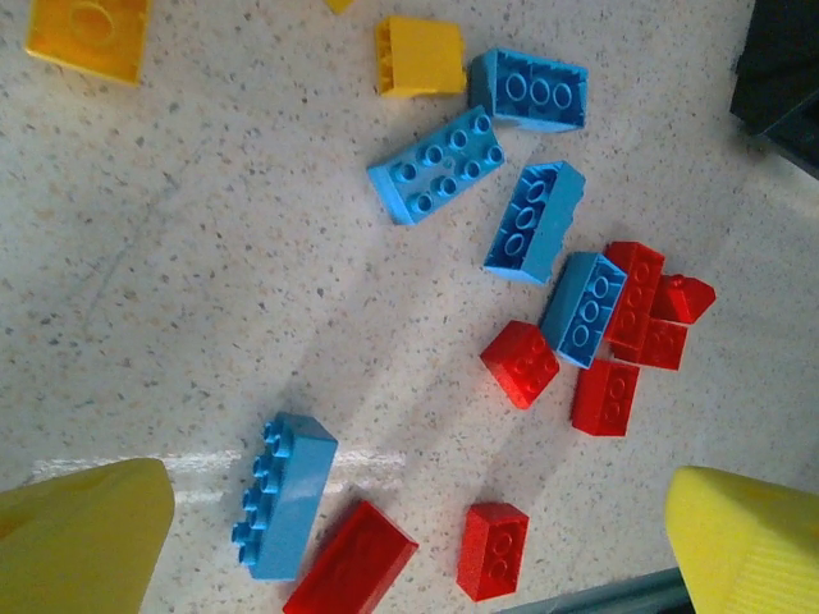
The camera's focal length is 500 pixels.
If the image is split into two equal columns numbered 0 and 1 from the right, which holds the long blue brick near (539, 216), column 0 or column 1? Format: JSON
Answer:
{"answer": "column 0"}
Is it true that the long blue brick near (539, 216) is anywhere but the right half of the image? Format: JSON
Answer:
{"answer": "no"}
